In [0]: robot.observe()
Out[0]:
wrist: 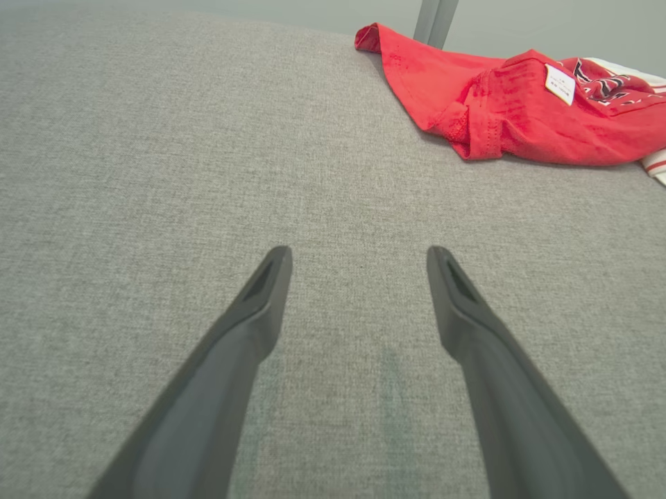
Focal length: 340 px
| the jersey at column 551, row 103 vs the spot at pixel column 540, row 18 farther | spot at pixel column 540, row 18 |
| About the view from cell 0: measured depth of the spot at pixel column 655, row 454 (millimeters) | 130 |
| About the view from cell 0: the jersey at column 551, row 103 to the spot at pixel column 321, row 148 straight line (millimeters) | 166 |
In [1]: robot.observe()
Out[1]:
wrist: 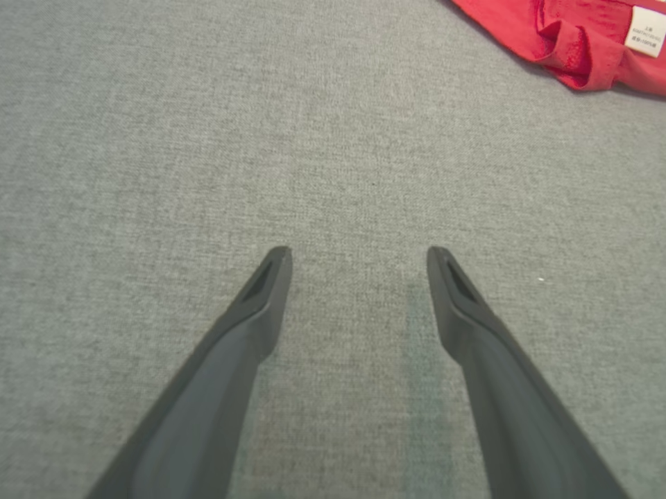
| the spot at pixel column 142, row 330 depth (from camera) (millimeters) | 99 |
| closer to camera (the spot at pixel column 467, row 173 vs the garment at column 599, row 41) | spot at pixel column 467, row 173 |
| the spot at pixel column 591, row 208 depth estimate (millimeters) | 139 |
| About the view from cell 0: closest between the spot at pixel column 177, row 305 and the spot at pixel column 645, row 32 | spot at pixel column 177, row 305 |
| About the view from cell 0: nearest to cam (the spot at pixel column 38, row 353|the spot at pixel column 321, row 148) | spot at pixel column 38, row 353 |
